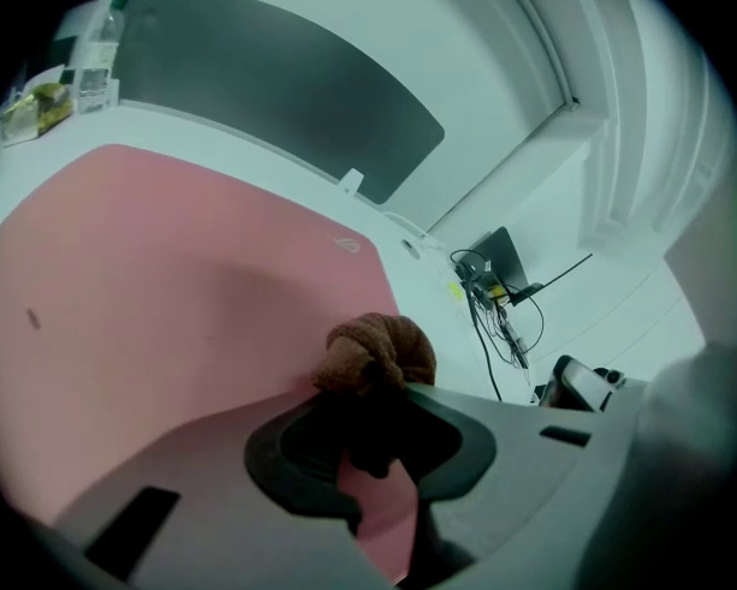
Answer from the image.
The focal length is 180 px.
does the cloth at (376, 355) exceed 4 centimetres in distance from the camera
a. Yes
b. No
a
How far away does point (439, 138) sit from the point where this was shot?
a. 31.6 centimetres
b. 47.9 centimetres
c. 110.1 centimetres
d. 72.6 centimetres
a
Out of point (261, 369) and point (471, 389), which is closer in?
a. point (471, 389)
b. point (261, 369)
b
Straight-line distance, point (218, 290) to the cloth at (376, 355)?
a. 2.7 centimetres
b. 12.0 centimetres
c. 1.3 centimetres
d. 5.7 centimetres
b
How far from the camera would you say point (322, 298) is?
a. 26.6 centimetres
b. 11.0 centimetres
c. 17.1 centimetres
c
